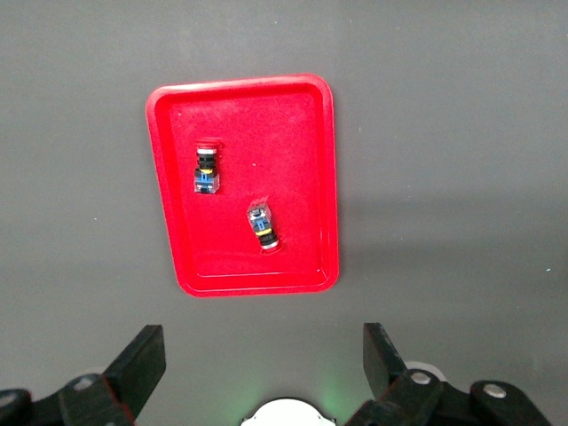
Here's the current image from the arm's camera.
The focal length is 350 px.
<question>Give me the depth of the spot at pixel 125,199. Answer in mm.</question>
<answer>558 millimetres</answer>
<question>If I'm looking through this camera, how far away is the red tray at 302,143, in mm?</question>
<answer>519 millimetres</answer>
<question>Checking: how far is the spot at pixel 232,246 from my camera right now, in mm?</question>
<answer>575 millimetres</answer>
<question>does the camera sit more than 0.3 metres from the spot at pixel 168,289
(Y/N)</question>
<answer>Y</answer>
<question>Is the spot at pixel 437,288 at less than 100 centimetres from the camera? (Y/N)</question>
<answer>Y</answer>
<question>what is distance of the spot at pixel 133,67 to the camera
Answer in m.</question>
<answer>0.498 metres</answer>
